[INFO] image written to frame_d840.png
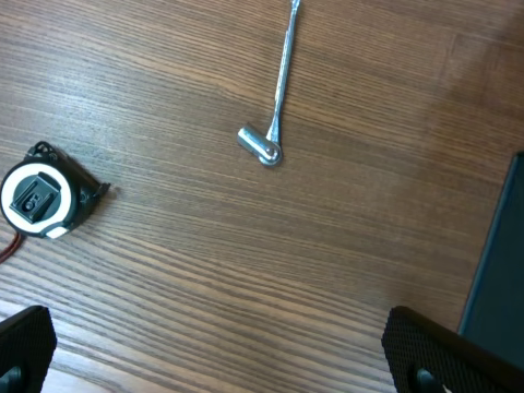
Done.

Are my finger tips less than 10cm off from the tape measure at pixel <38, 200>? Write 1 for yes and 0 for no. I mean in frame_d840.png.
0
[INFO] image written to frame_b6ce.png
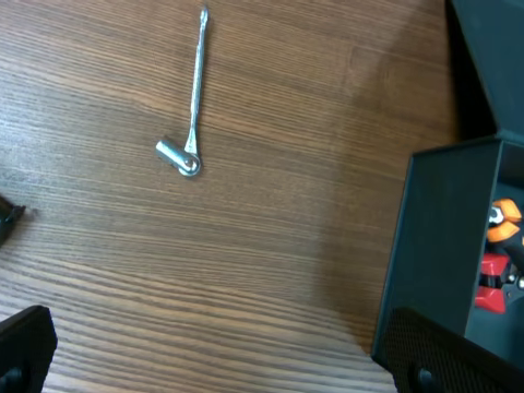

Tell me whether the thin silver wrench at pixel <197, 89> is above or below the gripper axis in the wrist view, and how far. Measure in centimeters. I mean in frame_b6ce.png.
The thin silver wrench at pixel <197, 89> is 2.8cm up.
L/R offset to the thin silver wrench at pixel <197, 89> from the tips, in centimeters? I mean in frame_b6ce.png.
Should be 1.8cm left.
